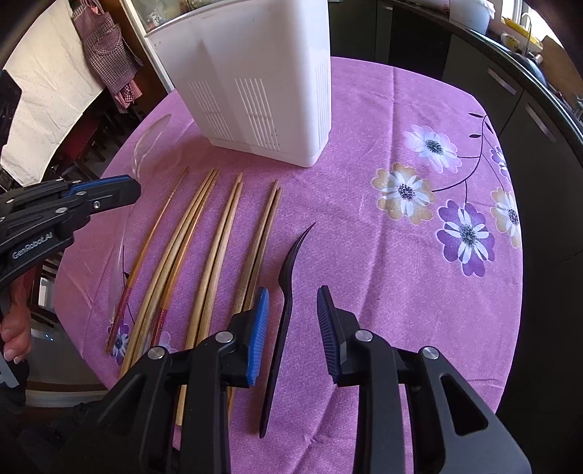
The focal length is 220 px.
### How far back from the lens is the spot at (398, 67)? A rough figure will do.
36 inches

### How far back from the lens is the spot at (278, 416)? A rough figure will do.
5 inches

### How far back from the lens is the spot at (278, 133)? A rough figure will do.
7 inches

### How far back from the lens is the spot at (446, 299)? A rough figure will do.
6 inches

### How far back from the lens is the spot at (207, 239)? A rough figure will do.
7 inches

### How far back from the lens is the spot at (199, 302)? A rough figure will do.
6 inches

